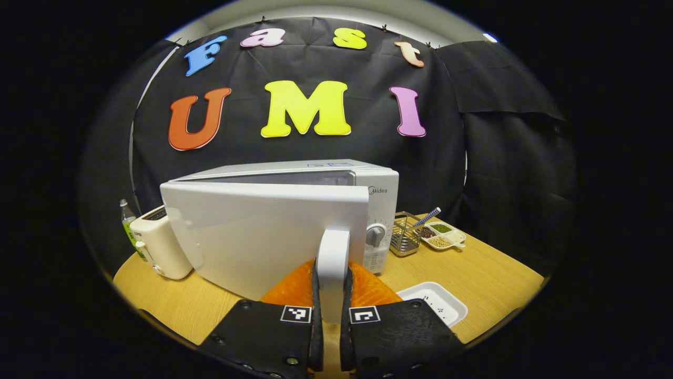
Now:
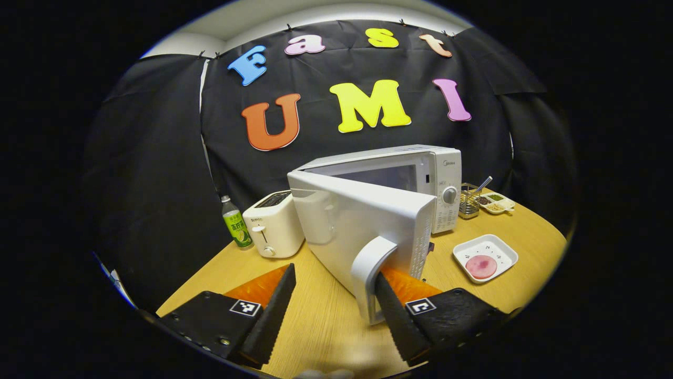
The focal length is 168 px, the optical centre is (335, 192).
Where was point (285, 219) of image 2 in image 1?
[165, 237]
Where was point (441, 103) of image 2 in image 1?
[393, 114]
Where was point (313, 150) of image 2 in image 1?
[229, 155]
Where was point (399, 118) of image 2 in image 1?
[336, 126]
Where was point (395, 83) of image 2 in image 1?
[343, 86]
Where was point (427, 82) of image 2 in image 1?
[383, 90]
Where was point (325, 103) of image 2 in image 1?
[255, 102]
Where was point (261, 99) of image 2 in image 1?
[193, 92]
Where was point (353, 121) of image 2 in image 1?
[280, 125]
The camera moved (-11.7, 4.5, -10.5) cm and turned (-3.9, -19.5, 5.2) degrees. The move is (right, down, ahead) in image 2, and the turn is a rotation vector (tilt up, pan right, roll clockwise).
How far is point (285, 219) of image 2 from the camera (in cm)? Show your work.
Same point in image 1: (165, 237)
Lens distortion: too large to triangulate
Depth ~ 38.6 cm
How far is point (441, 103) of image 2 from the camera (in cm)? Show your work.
Same point in image 1: (393, 114)
Lens distortion: too large to triangulate
Depth ~ 58.9 cm
